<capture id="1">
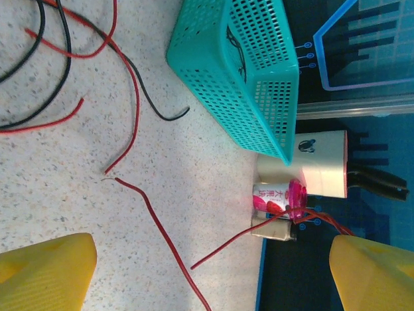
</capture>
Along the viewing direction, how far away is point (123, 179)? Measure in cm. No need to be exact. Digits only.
28

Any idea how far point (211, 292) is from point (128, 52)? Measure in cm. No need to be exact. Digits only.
41

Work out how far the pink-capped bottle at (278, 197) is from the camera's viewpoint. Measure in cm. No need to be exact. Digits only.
59

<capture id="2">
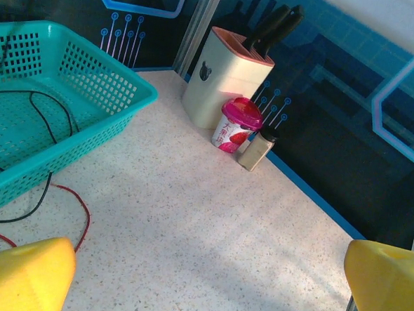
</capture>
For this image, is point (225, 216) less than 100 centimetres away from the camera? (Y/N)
Y

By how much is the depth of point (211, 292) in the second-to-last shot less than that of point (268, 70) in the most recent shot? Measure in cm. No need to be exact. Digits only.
15

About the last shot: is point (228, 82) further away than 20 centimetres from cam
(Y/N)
Y

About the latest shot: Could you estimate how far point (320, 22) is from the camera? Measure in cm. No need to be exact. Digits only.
61

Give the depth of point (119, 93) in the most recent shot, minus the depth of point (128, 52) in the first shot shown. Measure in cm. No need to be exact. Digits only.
23

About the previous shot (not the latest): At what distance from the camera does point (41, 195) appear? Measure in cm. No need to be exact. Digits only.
21

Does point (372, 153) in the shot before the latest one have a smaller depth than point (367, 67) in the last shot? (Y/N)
N

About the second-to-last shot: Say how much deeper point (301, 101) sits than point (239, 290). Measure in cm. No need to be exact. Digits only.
26

